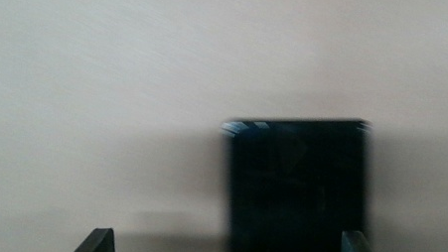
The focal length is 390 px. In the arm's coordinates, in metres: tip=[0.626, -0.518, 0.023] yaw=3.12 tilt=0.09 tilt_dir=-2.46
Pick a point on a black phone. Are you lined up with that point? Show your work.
Black phone: pixel (297, 173)
Where the gripper would land: (229, 233)
Gap right in the picture ~ 0.030 m
Gap up in the picture ~ 0.027 m
Picture right, in the arm's axes = (cos(yaw), sin(yaw)) = (cos(3.12), sin(3.12)) = (-1.000, 0.022)
Picture up, in the arm's axes = (-sin(yaw), cos(yaw)) = (-0.022, -1.000)
Move = gap right * picture right + gap up * picture up = 0.030 * (-1.000, 0.022) + 0.027 * (-0.022, -1.000) = (-0.031, -0.026) m
New position = tip + move = (0.626, -0.518) + (-0.031, -0.026) = (0.595, -0.544) m
Length of the move = sqrt((-0.031)**2 + (-0.026)**2) = 0.040 m
Lined up (within 0.02 m)? 0.040 >= 0.02, so no
